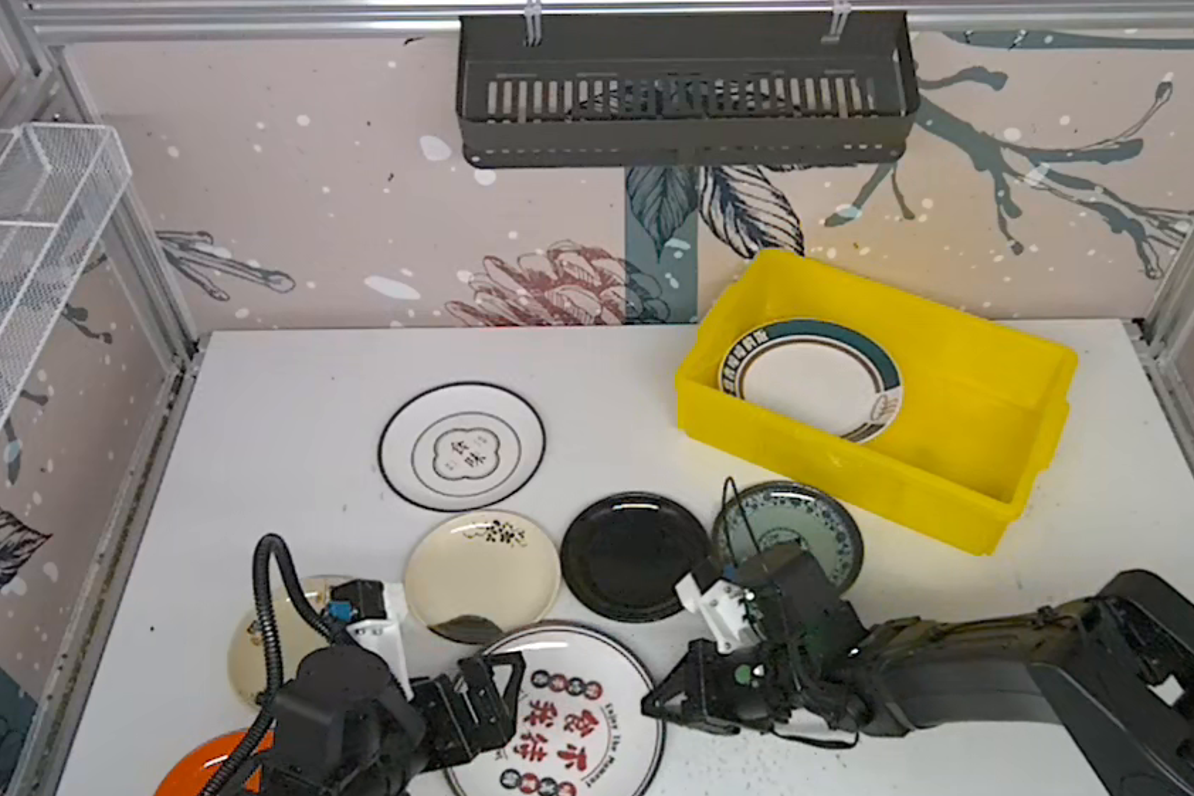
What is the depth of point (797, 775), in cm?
89.4
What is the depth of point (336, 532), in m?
1.055
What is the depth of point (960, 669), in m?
0.635
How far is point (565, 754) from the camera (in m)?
0.905
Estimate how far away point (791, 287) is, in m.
1.214
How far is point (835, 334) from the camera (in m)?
1.209
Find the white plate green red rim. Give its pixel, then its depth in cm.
(835, 375), 118.1 cm
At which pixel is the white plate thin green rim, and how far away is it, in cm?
(450, 446), 113.9 cm
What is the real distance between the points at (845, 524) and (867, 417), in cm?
13.1
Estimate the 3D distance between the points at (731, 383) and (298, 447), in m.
0.485
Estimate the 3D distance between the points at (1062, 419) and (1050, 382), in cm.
7.8
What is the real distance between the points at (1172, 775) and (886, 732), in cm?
24.9
